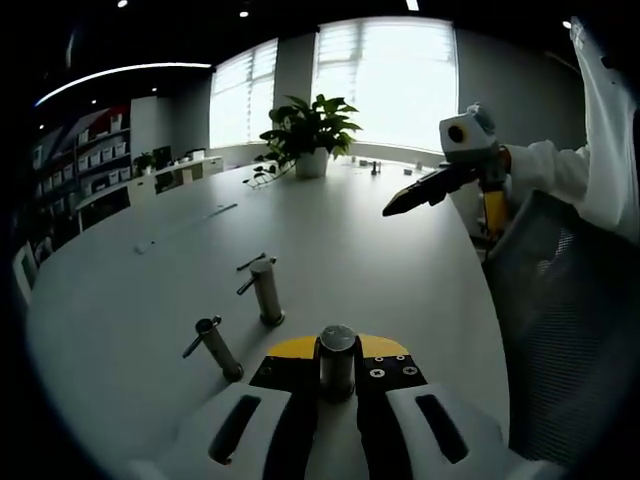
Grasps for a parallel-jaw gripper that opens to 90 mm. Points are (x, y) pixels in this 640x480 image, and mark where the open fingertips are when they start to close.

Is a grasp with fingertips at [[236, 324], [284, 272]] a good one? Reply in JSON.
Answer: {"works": true}

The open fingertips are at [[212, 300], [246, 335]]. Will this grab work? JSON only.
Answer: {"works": false, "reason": "slips"}

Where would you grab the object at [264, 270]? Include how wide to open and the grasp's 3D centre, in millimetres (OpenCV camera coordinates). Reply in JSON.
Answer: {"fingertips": [[243, 281], [289, 310]], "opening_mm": 63, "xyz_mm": [-64, 46, 180]}

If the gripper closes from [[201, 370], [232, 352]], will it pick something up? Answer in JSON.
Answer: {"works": false, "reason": "finger_hits_object"}

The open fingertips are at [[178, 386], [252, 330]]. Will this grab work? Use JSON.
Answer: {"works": true}

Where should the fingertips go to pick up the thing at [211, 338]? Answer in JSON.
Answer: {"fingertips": [[187, 344], [252, 370]]}

